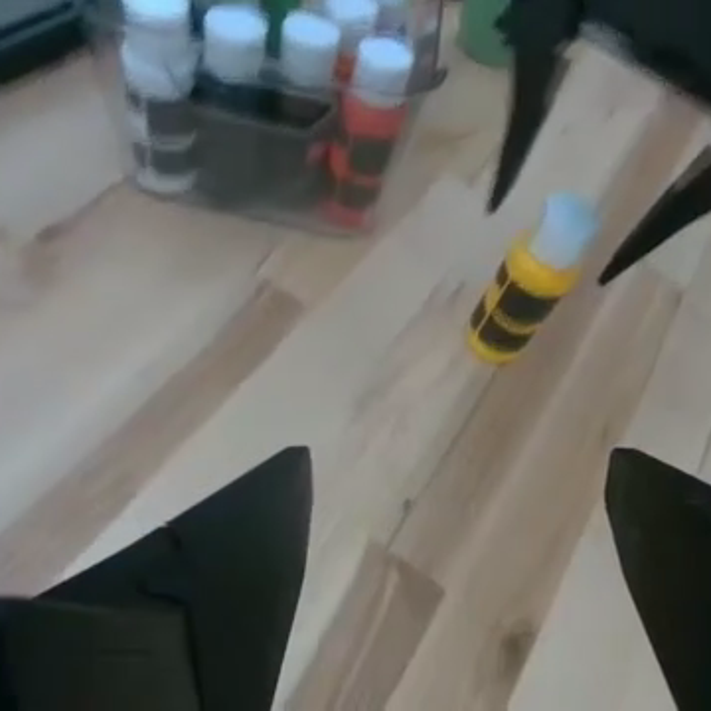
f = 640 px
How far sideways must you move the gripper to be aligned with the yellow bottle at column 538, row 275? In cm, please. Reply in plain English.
Laterally, the yellow bottle at column 538, row 275 lies away from the gripper tips by 4.4 cm to the right.
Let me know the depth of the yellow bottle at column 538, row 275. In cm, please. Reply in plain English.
The z-distance from the camera to the yellow bottle at column 538, row 275 is 29.1 cm.
